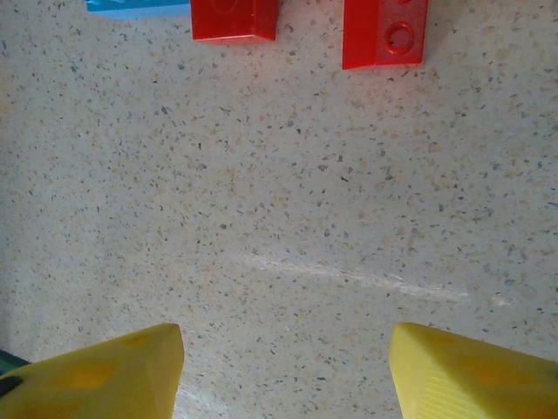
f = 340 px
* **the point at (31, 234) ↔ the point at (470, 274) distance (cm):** 32.3
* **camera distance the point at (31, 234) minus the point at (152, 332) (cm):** 20.1
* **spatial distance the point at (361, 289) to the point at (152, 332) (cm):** 12.2
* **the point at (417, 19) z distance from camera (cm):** 11.1
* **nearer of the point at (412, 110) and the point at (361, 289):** point at (412, 110)
